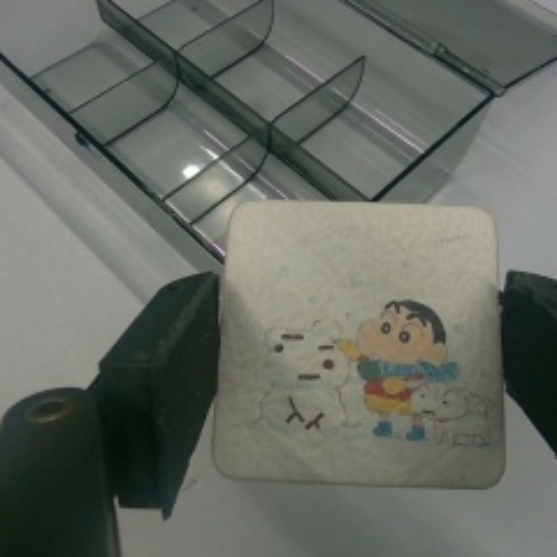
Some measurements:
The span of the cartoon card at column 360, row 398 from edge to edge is 51 mm.
